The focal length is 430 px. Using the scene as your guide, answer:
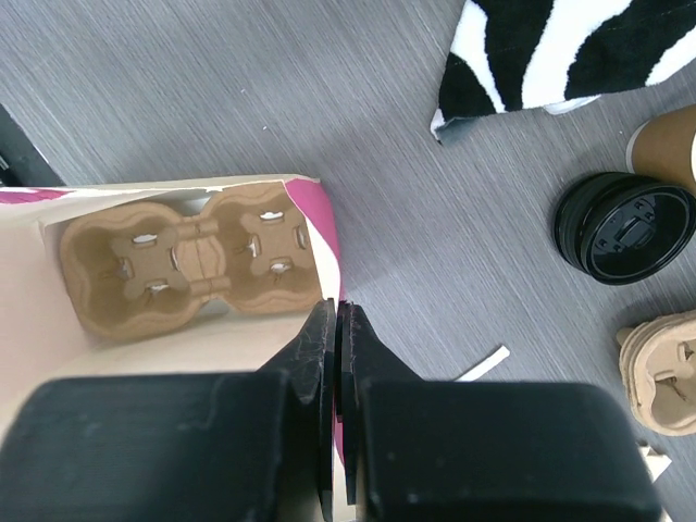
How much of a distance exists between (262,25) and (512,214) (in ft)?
0.881

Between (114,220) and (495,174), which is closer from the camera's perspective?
(114,220)

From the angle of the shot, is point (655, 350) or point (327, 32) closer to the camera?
point (327, 32)

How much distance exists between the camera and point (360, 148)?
0.368 m

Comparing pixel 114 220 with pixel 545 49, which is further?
pixel 114 220

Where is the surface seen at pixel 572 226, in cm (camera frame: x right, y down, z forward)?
(18.0, -2.7, 34.2)

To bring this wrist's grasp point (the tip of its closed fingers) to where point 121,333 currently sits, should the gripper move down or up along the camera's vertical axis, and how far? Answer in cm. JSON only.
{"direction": "down", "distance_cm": 4.3}

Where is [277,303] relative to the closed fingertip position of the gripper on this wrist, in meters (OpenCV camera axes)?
(-0.059, 0.019, 0.215)

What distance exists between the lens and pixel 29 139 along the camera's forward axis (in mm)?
361

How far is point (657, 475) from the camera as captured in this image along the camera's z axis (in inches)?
17.22

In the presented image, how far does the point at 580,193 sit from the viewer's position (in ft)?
1.131

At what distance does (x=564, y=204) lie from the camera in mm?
360

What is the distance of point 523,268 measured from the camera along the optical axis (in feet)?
1.300

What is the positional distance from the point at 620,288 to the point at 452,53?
269 mm

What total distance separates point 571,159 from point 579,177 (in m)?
0.018

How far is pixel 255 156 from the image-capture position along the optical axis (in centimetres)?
36.6

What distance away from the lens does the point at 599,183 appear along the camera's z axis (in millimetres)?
336

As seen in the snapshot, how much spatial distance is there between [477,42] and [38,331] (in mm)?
397

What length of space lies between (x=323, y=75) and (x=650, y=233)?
30.0 cm

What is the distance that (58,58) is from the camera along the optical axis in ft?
1.130

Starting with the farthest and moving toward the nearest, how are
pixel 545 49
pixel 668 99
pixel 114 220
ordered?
pixel 668 99, pixel 114 220, pixel 545 49

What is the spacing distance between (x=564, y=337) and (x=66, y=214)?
1.482ft

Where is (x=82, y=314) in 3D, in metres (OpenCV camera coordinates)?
(-0.217, 0.044, 0.343)

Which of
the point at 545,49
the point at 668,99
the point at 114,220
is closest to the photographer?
the point at 545,49

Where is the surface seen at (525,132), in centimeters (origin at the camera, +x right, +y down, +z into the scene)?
(15.4, -11.2, 37.0)

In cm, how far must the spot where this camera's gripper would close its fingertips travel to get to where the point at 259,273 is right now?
22.8

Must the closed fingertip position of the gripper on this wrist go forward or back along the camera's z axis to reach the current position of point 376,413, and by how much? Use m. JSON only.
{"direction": "back", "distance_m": 0.115}
